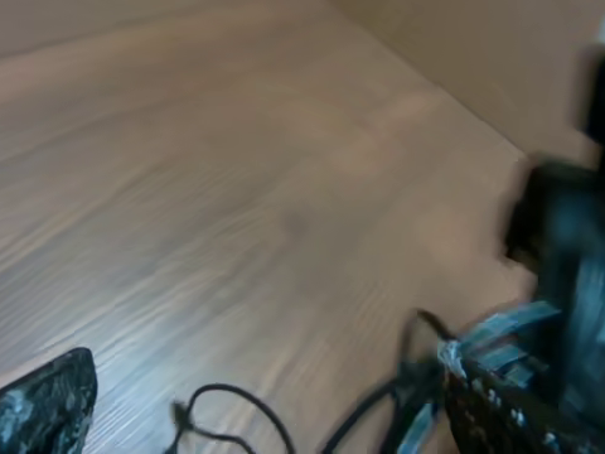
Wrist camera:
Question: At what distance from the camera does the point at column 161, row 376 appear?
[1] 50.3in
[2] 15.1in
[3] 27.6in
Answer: 2

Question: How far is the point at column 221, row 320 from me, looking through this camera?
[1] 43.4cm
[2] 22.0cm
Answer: 1

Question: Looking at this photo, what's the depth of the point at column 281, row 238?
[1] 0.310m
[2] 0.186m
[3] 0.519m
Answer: 3

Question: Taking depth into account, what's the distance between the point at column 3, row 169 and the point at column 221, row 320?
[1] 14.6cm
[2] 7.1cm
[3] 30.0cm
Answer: 3

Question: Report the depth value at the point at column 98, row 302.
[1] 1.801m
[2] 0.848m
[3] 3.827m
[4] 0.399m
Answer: 4

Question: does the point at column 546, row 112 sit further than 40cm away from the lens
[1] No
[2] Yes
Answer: 2

